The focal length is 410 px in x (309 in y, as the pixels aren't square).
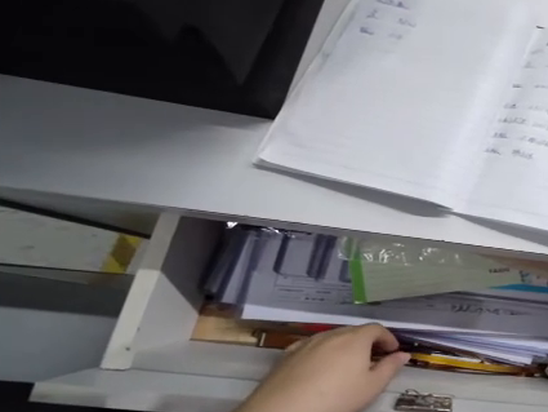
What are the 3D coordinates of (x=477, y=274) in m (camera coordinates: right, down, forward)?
(0.155, 0.075, 0.320)

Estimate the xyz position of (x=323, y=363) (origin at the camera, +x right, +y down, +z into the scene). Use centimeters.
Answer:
(2.3, 12.8, 26.5)

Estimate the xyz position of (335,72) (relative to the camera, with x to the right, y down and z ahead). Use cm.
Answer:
(3.9, -11.8, 30.7)

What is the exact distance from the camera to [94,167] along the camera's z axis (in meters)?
0.342

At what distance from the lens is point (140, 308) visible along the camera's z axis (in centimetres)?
39.2

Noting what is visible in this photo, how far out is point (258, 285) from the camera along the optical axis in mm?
410

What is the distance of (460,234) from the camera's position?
0.800 ft

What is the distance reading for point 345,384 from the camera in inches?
9.97

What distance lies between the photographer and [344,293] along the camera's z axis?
15.14 inches

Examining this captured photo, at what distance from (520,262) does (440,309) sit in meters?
0.096

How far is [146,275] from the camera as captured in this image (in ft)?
1.306

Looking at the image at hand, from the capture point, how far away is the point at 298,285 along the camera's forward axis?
400 mm

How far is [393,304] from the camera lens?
36.8 centimetres
